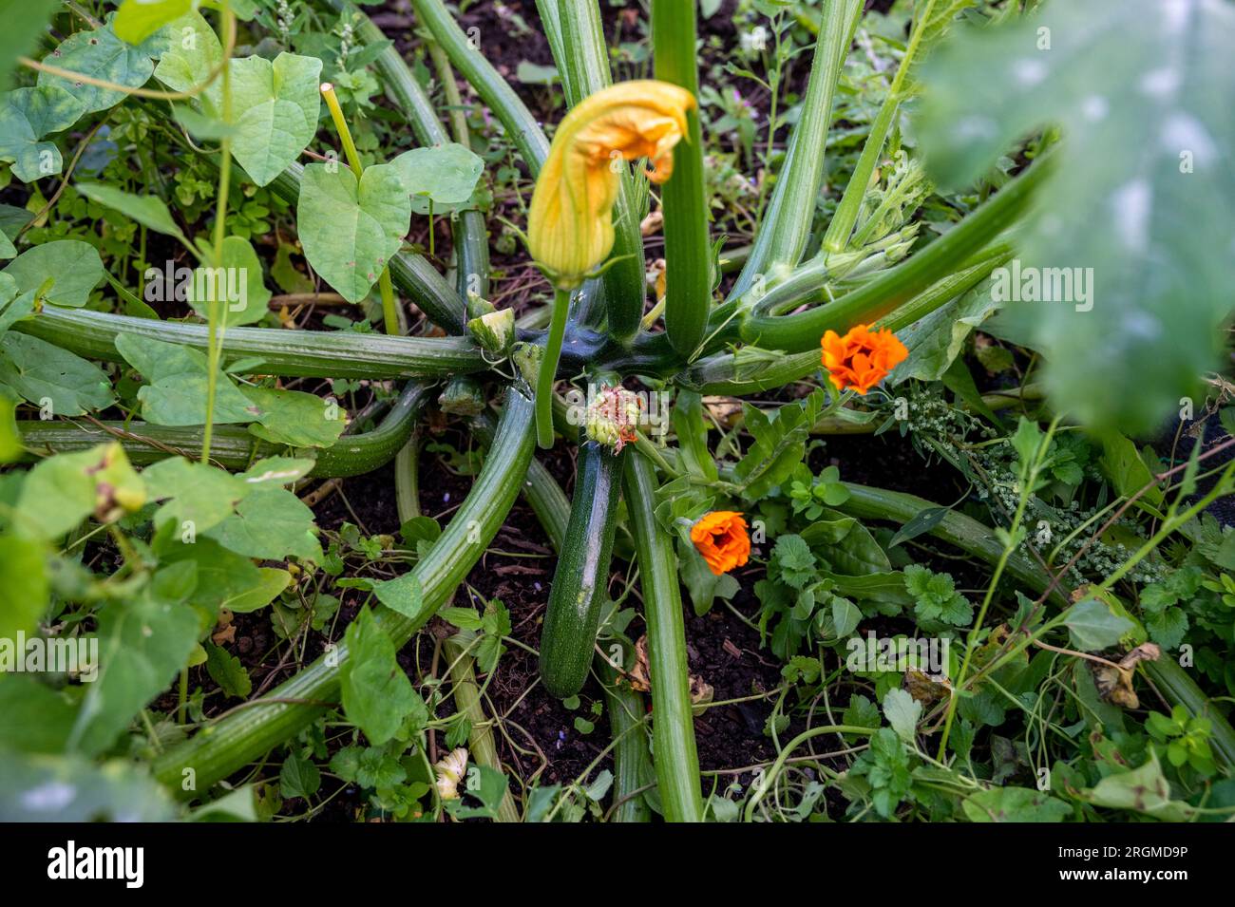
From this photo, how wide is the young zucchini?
1.3 inches
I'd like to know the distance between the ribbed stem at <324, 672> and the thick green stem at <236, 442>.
7.2 inches
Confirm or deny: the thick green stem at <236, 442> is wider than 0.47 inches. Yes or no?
yes
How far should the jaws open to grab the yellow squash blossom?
2.3 inches
